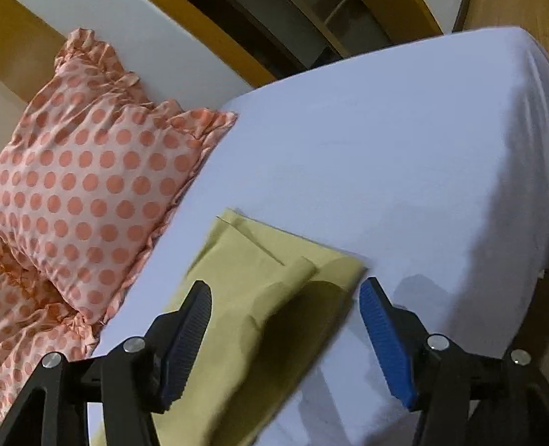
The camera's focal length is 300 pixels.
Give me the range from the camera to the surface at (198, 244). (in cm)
30.8
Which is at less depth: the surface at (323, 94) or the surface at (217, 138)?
surface at (323, 94)
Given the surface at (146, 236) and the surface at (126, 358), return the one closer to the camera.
surface at (126, 358)
